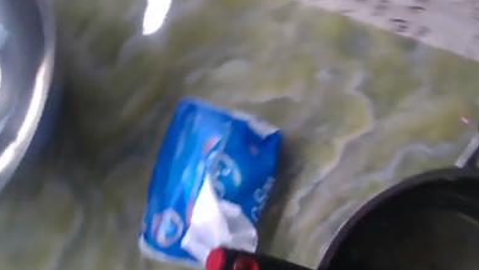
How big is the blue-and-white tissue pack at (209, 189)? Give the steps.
Actual size ≈ 14.4 cm
Endpoints: (189, 265), (231, 111)
Apparent size = sqrt((231 - 189)^2 + (265 - 111)^2) = 160 px
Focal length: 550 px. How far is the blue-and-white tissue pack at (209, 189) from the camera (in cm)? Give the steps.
Distance from the camera = focal length * actual size / apparent size = 550 * 14.4 / 160 = 49.5 cm
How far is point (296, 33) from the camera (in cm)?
54.5
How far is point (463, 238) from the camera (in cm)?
52.7
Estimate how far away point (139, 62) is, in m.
0.541
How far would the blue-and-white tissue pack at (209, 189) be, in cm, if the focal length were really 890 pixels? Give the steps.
Distance from the camera = focal length * actual size / apparent size = 890 * 14.4 / 160 = 80.1 cm
